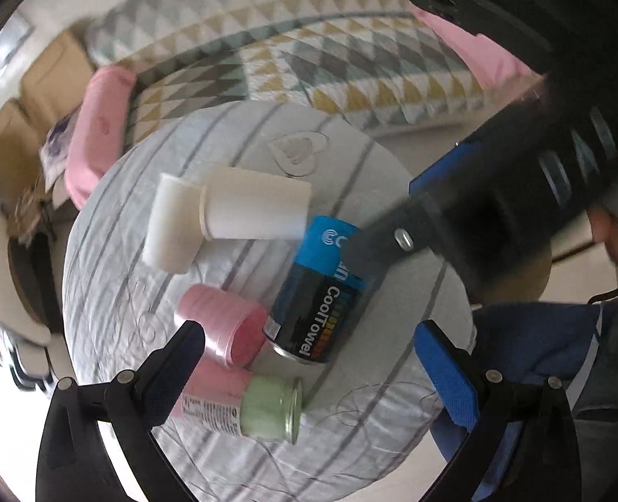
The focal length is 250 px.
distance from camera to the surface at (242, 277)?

around 10.0 inches

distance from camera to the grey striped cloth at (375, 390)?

around 8.8 inches

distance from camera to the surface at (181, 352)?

around 3.3 inches

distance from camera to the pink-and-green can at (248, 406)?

around 6.9 inches

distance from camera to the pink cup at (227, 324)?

around 7.6 inches

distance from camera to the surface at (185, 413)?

around 6.9 inches

